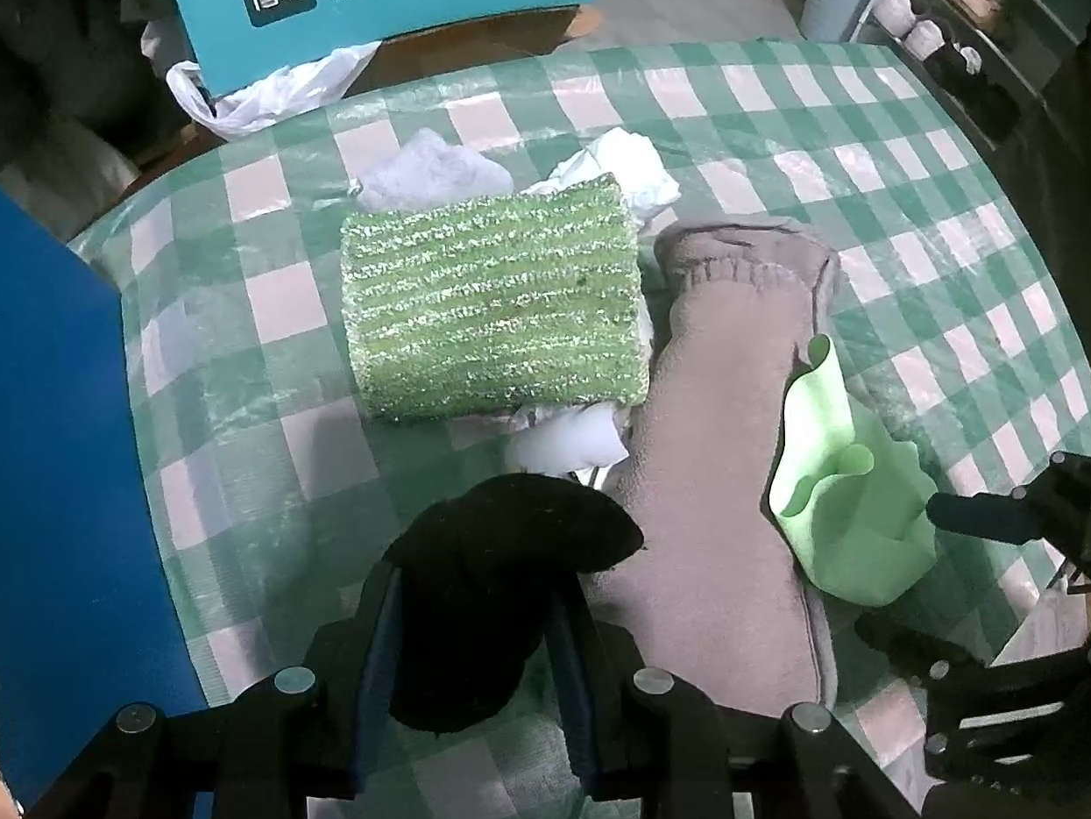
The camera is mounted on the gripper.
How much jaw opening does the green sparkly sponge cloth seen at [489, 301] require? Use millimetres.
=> 72 millimetres
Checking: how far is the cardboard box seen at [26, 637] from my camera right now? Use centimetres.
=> 9.7 centimetres
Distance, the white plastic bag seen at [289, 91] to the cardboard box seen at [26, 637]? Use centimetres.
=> 39.8 centimetres
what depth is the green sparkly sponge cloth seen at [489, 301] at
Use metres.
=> 0.172 metres
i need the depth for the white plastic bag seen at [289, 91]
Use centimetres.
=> 33.4 centimetres
